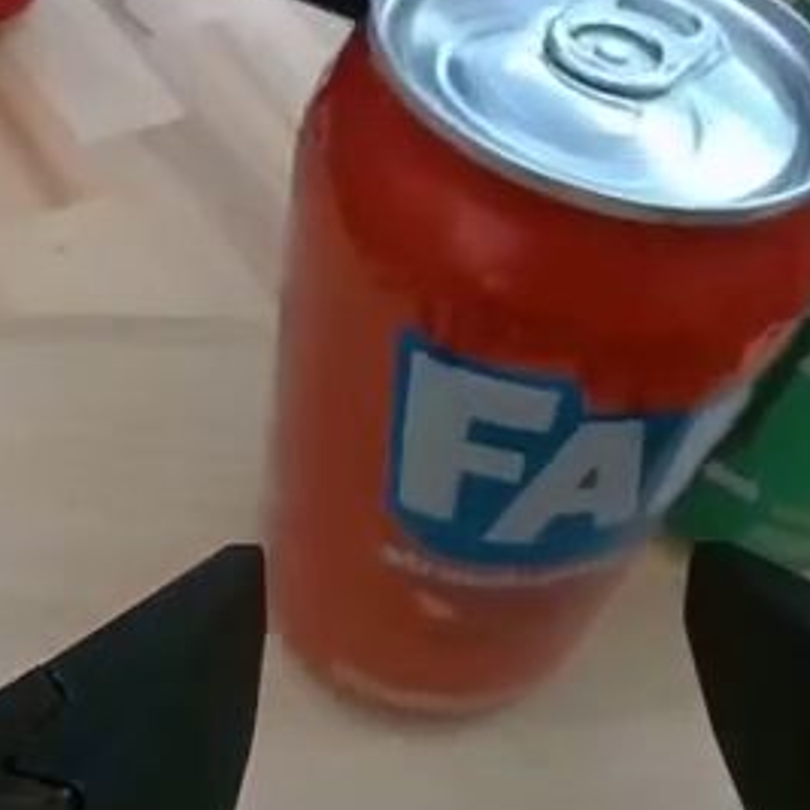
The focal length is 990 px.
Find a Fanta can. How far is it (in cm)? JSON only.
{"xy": [541, 313], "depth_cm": 10.0}
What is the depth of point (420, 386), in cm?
11.1
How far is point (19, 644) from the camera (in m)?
0.181
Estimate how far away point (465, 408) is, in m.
0.110
